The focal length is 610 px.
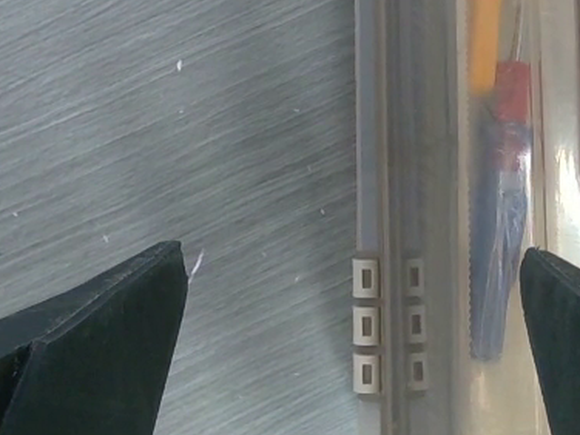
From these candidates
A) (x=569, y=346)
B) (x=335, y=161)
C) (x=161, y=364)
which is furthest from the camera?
(x=335, y=161)

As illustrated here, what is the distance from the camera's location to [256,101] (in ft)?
1.205

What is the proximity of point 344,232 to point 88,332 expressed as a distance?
268 millimetres

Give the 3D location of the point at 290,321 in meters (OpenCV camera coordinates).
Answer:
(0.001, 0.062, 0.366)

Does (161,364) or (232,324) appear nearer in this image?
(161,364)

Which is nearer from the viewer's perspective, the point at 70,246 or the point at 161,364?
the point at 161,364

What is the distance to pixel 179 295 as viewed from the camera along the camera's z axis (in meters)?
0.149

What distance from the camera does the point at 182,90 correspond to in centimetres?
37.1

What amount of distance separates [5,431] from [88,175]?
0.312 m

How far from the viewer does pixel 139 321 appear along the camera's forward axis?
12.3 centimetres

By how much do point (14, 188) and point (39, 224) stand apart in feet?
0.085

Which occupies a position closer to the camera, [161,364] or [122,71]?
[161,364]

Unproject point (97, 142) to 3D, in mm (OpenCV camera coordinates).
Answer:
(-114, -45, 376)

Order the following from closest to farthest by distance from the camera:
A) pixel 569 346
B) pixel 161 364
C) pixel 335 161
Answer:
pixel 569 346 → pixel 161 364 → pixel 335 161

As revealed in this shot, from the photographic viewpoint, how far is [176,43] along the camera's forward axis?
37.1cm

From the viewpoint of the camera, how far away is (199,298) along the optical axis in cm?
37.1

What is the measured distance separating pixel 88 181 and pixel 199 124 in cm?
7.4

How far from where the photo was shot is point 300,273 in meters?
0.365

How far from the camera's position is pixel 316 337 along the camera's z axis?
36.5 cm

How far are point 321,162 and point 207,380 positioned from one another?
0.478ft

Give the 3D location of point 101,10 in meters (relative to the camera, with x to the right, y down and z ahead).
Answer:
(-0.114, -0.126, 0.375)

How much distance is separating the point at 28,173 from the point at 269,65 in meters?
0.157

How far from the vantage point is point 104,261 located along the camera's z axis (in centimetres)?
37.6
